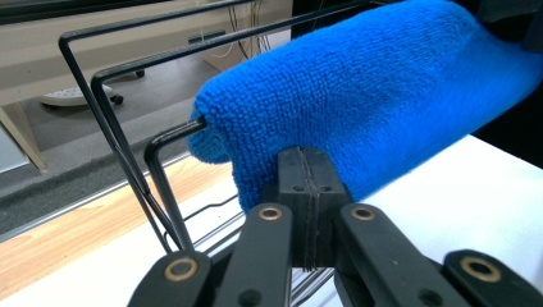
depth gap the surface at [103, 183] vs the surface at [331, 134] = 107.8 centimeters
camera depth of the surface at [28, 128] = 136.0 centimeters
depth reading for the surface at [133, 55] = 123.8 centimeters
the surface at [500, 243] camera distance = 35.8 centimeters
